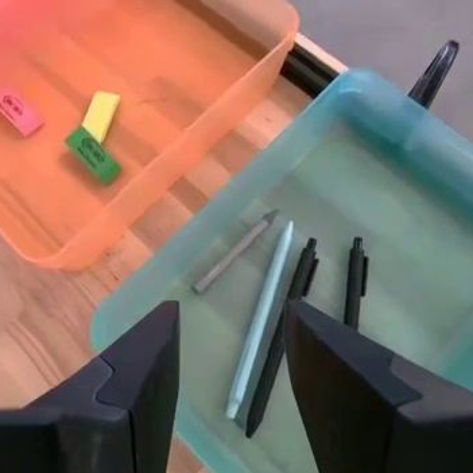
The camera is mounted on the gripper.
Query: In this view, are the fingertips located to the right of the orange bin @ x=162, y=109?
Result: Yes
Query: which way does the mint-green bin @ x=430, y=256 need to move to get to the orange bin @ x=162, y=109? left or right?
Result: Left
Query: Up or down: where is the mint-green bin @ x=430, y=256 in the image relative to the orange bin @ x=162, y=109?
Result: Down
